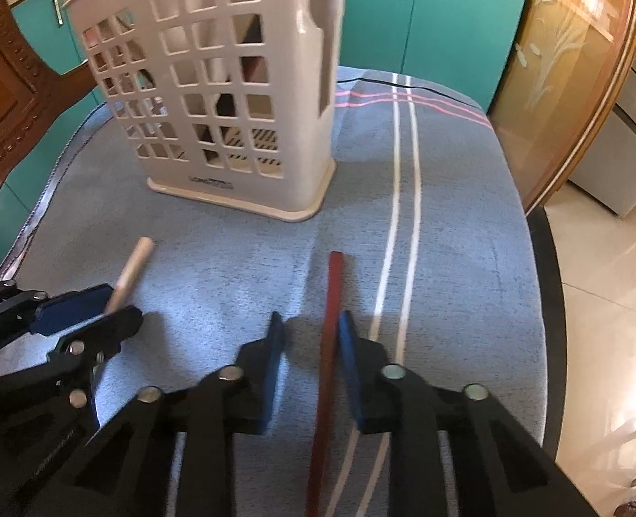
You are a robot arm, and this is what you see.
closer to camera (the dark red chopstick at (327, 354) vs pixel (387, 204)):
dark red chopstick at (327, 354)
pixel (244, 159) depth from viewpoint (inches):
5
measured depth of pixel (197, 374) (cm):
11
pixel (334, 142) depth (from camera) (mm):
190
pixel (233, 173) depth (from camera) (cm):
14
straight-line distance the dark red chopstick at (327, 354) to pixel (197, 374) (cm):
6
